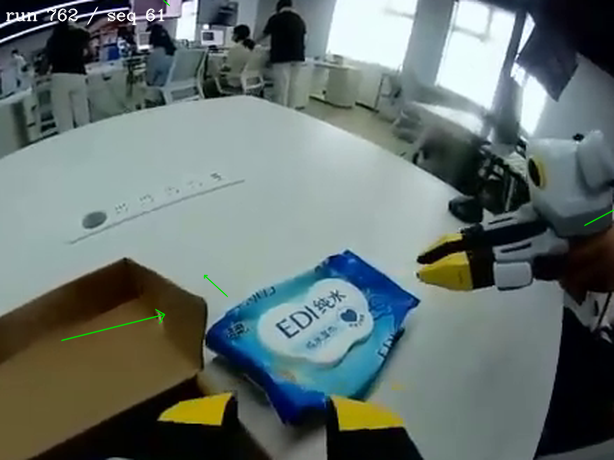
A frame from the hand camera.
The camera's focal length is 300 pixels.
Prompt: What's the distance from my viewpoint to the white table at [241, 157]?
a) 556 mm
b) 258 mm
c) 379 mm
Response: a)

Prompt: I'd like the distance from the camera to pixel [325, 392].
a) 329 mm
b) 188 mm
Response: b)

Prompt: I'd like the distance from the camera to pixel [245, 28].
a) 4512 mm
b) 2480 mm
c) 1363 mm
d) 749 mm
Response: b)

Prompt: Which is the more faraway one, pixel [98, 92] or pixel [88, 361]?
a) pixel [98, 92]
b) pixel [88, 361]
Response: a)

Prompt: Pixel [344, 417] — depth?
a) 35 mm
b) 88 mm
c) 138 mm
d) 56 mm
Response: b)

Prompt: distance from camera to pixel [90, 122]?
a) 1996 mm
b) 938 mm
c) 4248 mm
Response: a)

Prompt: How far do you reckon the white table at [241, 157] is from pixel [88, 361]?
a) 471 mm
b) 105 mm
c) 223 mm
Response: a)

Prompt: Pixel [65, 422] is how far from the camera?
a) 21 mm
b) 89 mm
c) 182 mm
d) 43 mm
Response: b)

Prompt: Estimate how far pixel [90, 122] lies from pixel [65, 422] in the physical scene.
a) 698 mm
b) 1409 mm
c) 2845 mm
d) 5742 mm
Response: c)

